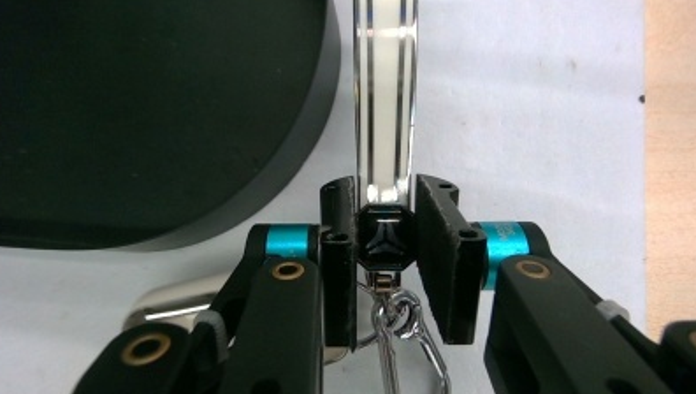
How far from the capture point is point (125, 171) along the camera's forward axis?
0.489 feet

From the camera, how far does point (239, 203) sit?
0.403 ft

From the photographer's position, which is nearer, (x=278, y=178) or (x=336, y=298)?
(x=336, y=298)

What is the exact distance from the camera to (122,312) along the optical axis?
5.54 inches

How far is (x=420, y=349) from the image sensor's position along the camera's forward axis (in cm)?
11.5

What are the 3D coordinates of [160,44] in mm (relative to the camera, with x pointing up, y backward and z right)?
(63, -157, -78)

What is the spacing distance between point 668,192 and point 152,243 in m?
0.173

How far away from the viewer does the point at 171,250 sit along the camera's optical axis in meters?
0.143

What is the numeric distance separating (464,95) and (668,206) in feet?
0.258

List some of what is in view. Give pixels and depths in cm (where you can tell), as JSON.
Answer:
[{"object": "key ring", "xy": [382, 90]}, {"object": "black oval tray", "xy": [152, 108], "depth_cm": 15.2}]

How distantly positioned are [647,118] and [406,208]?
10.6 centimetres

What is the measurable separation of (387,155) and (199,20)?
0.372ft

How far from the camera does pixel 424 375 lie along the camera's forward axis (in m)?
0.123

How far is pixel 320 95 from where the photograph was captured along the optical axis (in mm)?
126

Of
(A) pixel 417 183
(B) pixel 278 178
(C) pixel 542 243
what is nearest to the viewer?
(C) pixel 542 243

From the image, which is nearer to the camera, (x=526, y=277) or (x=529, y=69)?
(x=526, y=277)

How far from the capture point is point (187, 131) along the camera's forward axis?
0.489 ft

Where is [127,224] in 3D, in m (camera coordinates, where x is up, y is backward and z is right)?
(-0.010, -0.145, -0.084)
